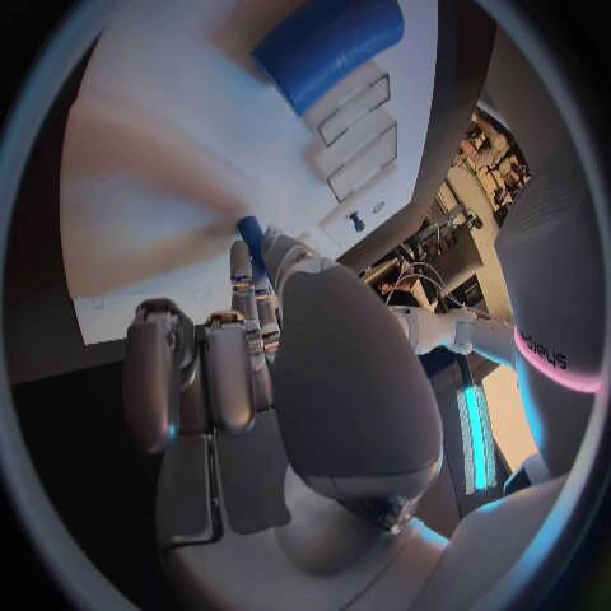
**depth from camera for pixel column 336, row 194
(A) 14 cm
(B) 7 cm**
A

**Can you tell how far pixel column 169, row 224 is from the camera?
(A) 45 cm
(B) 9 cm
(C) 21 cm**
B

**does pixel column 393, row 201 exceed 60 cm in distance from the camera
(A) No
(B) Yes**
A

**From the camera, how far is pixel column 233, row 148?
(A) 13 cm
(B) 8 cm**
B

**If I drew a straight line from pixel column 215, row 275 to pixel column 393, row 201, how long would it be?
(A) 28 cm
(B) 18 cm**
A

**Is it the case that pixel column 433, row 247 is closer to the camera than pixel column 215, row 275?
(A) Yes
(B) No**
B

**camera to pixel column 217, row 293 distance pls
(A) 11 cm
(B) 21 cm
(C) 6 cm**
B

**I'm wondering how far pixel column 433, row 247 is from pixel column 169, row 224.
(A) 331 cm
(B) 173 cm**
B

